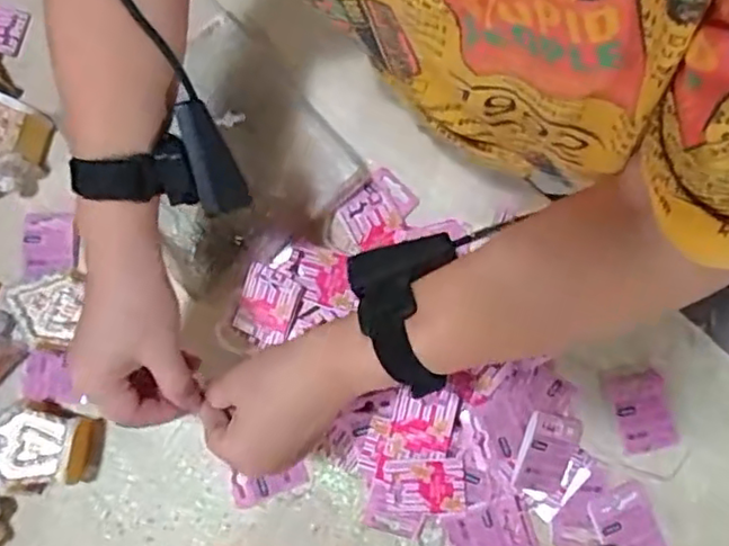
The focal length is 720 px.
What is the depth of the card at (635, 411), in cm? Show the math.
Edges: (629, 371), (650, 452)
Real span ≈ 6.7 cm
Apparent span = √((650 − 629)² + (452 − 371)²) = 84 px
Depth = focal length × real span ÷ apparent span = 720 × 6.7 ÷ 84 = 57.4 cm
